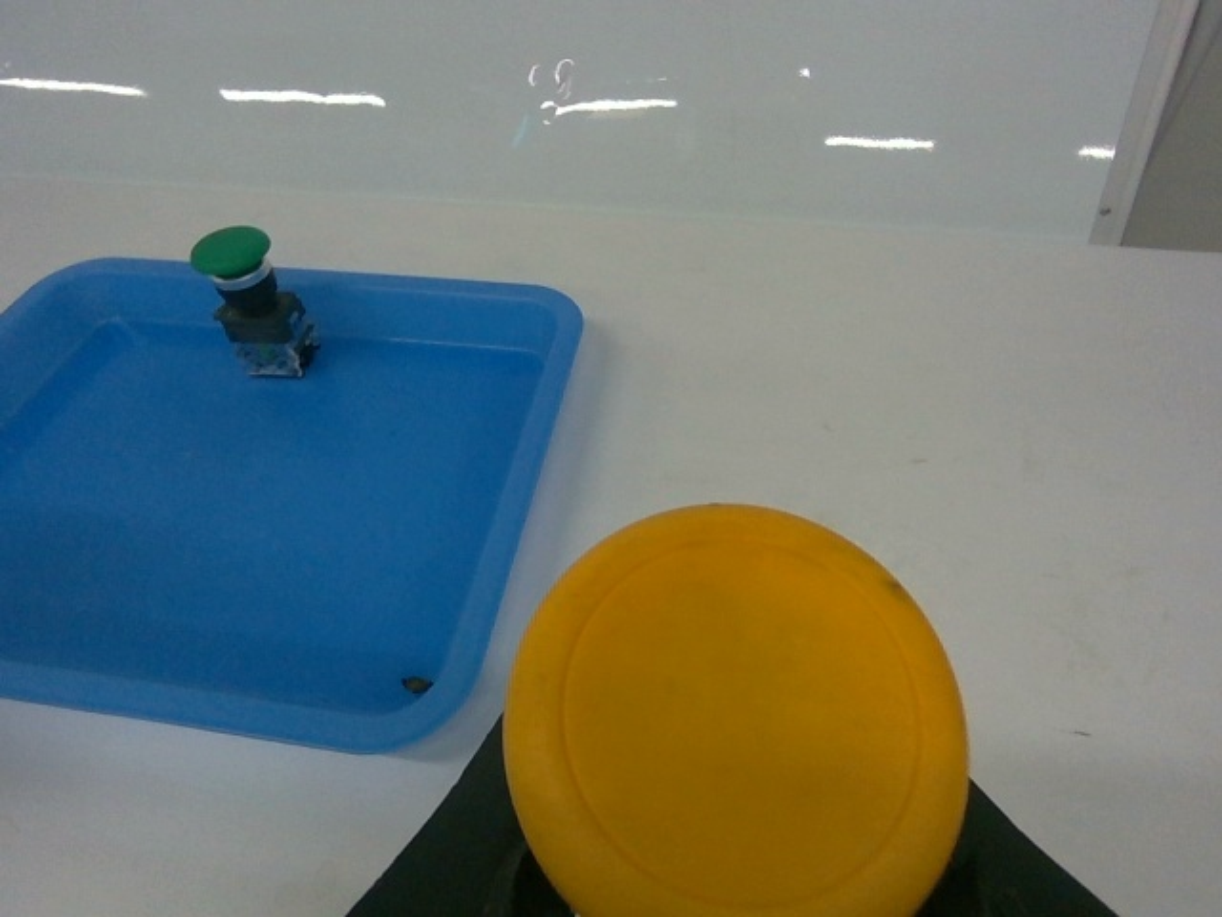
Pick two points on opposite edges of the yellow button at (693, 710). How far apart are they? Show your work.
Actual size ≈ 3.9 cm
Edge pixels: (505, 710), (963, 710)
Apparent size = 963 − 505 = 458 px
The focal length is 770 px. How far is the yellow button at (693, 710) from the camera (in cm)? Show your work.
Distance from the camera = focal length × actual size / apparent size = 770 × 3.9 / 458 = 6.6 cm
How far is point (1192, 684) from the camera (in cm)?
29.8
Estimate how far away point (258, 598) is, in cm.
33.2
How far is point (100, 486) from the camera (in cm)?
37.9
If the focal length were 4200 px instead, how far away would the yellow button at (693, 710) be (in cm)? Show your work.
Distance from the camera = focal length × actual size / apparent size = 4200 × 3.9 / 458 = 35.8 cm
